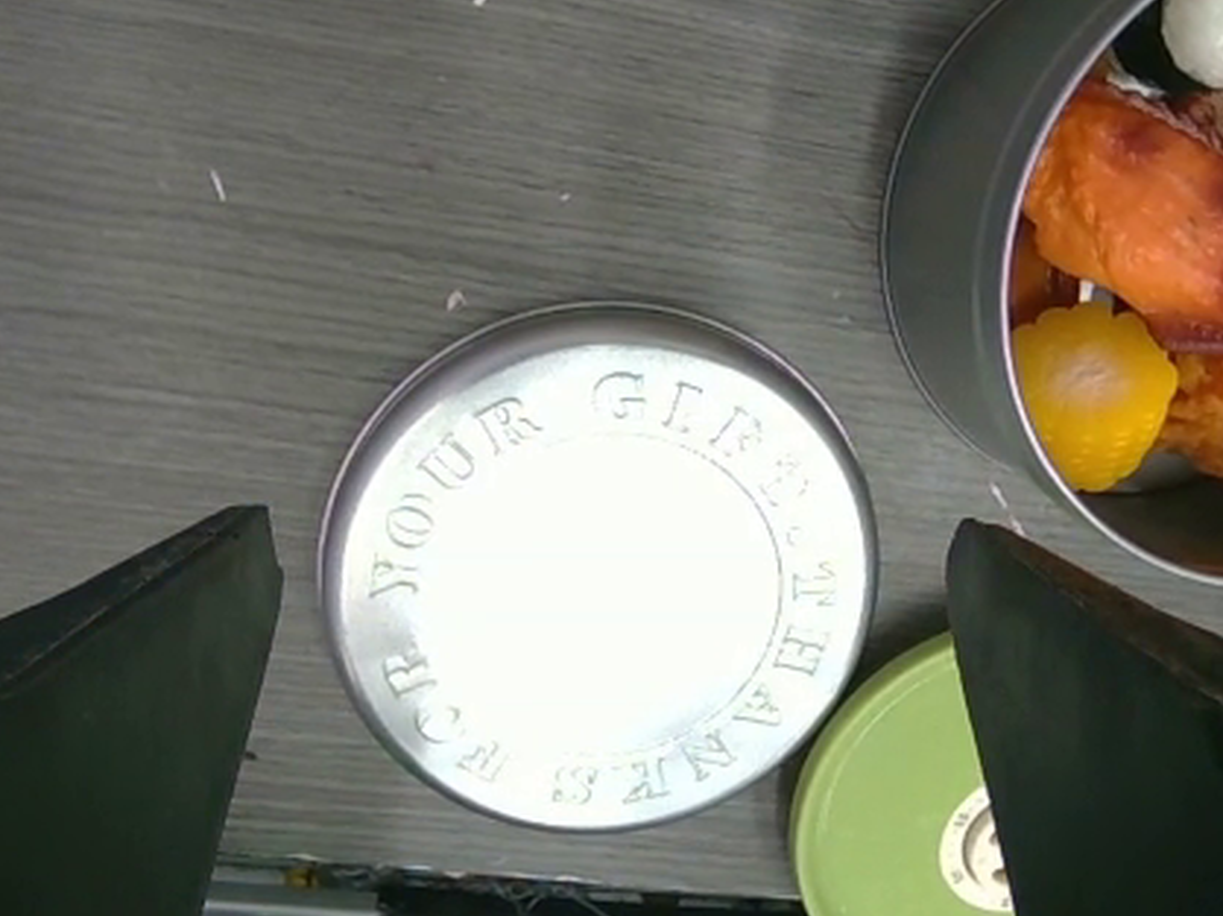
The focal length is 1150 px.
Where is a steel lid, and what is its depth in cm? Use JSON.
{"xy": [601, 566], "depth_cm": 26.6}
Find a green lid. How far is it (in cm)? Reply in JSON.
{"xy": [920, 826], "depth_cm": 30.0}
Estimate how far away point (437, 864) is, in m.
0.299
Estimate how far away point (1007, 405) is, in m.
0.221
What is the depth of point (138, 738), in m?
0.105
